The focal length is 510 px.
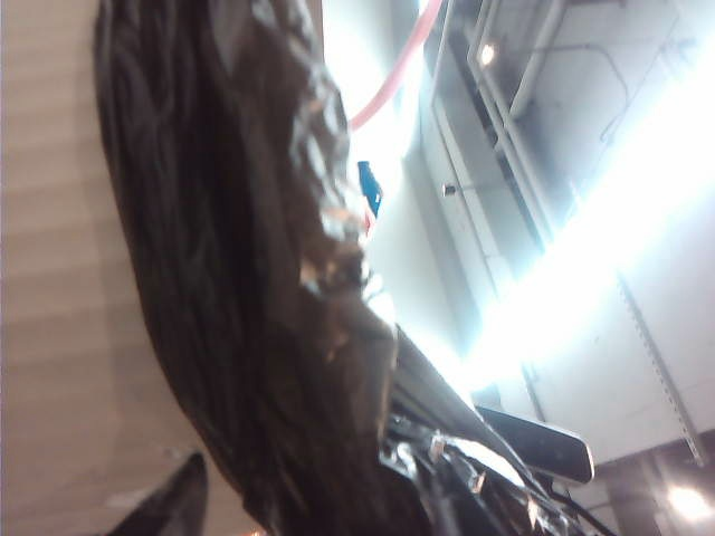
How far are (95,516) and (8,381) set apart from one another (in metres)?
0.039

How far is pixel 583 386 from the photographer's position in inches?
139.86

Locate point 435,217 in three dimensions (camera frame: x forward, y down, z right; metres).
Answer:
(6.019, -0.625, 0.810)

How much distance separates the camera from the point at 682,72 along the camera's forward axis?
2225mm

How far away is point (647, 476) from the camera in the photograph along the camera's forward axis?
10.770 ft

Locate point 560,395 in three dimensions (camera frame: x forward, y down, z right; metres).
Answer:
(3.892, 0.966, 1.477)

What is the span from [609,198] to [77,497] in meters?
3.128

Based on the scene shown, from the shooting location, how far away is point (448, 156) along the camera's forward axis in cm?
562.0

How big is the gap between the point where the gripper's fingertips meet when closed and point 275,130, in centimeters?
6.8

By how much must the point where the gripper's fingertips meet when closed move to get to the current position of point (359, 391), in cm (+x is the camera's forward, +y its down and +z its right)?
(0.2, -1.5, 0.8)

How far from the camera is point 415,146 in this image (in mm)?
6466

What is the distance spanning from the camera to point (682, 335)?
256.8cm

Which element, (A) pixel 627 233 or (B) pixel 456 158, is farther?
(B) pixel 456 158

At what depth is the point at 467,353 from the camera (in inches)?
209.19

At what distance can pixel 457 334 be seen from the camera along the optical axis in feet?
17.767

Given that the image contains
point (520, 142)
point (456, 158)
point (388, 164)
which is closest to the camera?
point (520, 142)

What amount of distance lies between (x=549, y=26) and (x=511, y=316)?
2.364 m

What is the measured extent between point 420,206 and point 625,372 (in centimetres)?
340.5

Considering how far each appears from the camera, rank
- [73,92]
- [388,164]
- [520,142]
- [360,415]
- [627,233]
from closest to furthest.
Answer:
[360,415] < [73,92] < [627,233] < [520,142] < [388,164]

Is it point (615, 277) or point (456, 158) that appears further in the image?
point (456, 158)

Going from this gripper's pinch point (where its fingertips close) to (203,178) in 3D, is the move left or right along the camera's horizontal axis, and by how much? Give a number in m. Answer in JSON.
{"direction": "left", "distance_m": 0.025}

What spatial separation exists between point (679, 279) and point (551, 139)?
2.266m

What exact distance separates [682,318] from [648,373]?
0.481m

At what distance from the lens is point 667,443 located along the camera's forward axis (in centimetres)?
289.3

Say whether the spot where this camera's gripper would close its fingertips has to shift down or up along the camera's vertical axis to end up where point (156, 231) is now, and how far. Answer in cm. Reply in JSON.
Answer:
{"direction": "up", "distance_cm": 4.6}

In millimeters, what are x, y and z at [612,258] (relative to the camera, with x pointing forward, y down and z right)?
(2945, -65, 1421)

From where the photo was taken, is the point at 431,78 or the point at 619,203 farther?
the point at 431,78
